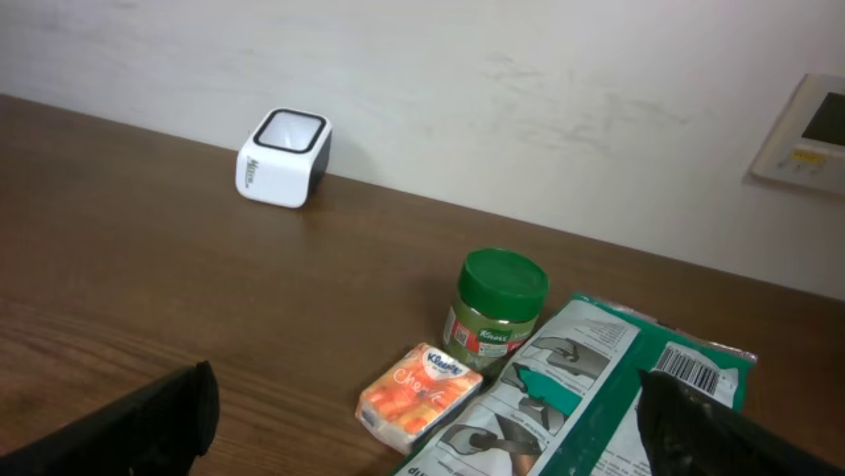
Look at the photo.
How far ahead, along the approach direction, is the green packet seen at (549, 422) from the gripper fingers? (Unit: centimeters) Ignoring sideways offset, the green packet seen at (549, 422) is ahead of the fingertips along the tool axis by 11 centimeters.
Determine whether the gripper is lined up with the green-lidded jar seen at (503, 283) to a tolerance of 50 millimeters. no
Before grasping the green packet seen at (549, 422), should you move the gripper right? yes
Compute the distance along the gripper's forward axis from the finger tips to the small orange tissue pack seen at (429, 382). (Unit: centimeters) Along the gripper's pointing direction, the small orange tissue pack seen at (429, 382) lies ahead of the fingertips by 15 centimeters.
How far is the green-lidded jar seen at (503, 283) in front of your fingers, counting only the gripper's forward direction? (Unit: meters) Along the tool axis, the green-lidded jar seen at (503, 283) sits beyond the tool tip by 0.20 meters.
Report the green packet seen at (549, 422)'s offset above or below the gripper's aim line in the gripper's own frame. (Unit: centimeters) For the arm to point straight at the green packet seen at (549, 422), its up/down shift in the gripper frame is 13 centimeters down.
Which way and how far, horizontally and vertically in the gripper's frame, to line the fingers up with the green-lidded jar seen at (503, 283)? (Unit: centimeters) To line the gripper up with the green-lidded jar seen at (503, 283) in its own frame, it should move 6 centimeters right and 9 centimeters down.
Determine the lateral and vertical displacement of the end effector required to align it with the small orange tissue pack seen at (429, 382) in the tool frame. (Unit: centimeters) The alignment correction needed for the small orange tissue pack seen at (429, 382) in the tool frame is 1 centimeter to the right and 14 centimeters down.
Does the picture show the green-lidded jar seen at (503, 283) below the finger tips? No.
